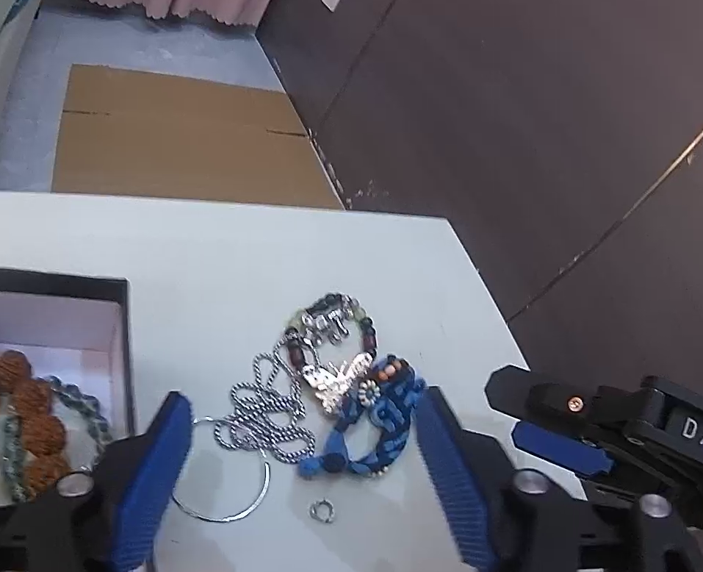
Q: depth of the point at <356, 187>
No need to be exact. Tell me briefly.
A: Roughly 1.09 meters from the viewpoint.
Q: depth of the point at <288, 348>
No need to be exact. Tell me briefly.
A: Roughly 0.25 meters from the viewpoint.
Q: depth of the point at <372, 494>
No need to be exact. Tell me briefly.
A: Roughly 0.22 meters from the viewpoint.
